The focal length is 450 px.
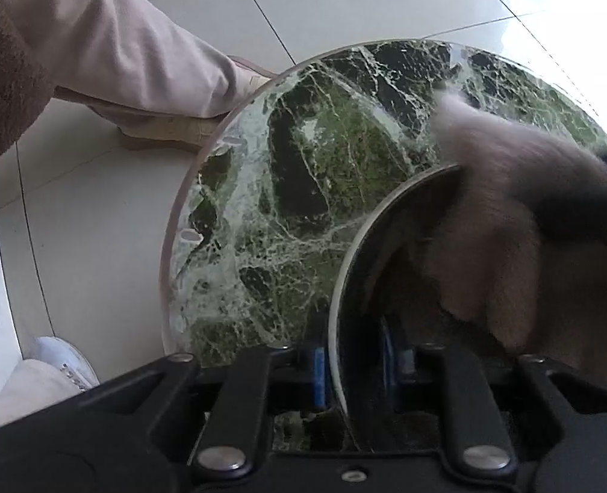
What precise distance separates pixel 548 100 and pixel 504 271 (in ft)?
0.51

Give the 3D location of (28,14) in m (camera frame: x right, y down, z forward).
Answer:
(-0.250, -0.196, 0.301)

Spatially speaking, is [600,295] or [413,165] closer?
[600,295]

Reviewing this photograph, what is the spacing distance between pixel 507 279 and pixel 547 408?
76mm

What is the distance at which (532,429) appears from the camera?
71 mm

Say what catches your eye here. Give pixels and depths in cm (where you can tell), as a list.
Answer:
- fluffy beige cloth [513,252]: 13.7 cm
- shiny metal bowl [374,229]
- round green marble table [295,194]: 20.5 cm

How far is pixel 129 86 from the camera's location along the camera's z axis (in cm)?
48.2

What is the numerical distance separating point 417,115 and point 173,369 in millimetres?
183

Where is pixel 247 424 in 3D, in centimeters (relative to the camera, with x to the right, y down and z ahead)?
(-1.0, 3.0, 7.1)

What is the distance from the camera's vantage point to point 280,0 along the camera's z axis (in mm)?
871

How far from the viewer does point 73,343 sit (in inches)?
24.33

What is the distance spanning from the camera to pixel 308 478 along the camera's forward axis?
57 mm

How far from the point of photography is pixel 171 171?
28.12 inches

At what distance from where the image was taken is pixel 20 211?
0.68 metres

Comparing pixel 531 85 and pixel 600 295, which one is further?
pixel 531 85

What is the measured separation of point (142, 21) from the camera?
0.46m

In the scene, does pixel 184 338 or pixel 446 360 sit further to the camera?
pixel 184 338

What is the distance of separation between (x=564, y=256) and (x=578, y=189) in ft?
0.08
